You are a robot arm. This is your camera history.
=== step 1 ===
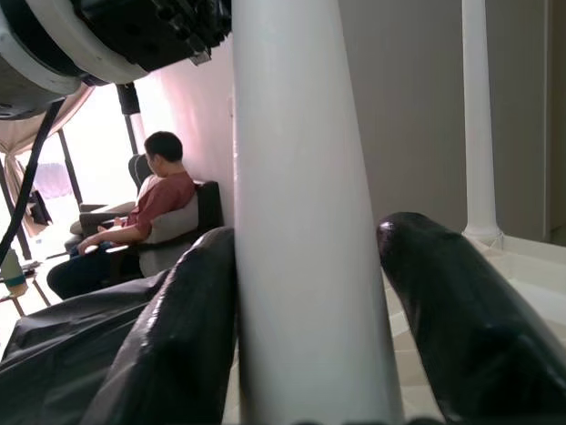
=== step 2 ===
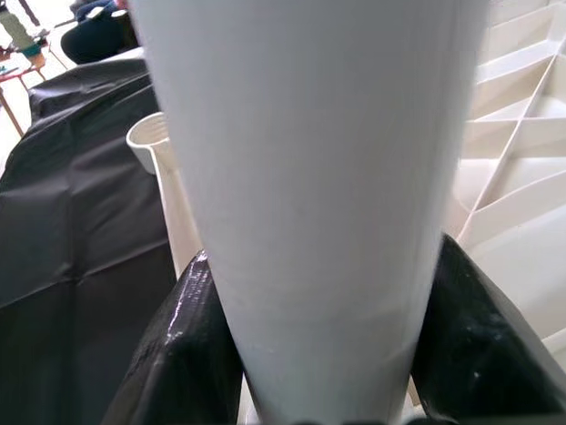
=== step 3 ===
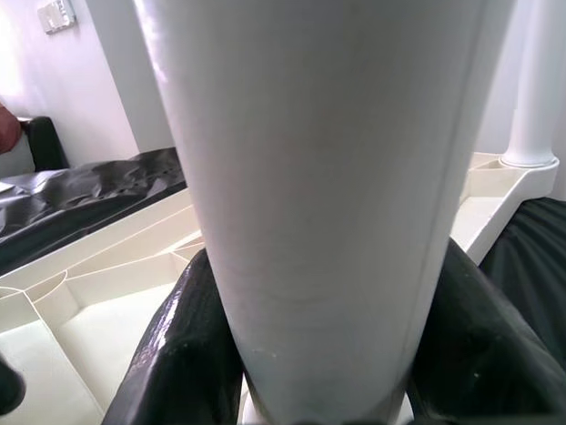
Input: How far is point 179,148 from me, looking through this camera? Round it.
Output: The camera is 6 cm from point 179,148.
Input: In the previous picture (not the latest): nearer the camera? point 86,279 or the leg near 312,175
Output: That's the leg near 312,175.
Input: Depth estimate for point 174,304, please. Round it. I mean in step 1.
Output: The camera is 6 cm from point 174,304.
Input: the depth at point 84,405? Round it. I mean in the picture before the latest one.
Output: Maybe 22 cm.
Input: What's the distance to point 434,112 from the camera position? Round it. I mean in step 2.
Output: 5 cm from the camera.
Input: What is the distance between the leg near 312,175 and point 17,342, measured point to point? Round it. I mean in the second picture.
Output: Just about 29 cm.
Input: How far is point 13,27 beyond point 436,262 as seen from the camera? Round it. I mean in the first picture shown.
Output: by 7 cm
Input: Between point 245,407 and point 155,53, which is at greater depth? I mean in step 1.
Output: Point 155,53 sits farther back.
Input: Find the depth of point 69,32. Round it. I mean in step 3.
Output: Around 96 cm.
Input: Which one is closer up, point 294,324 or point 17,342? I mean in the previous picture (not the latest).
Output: Point 294,324, it seems.
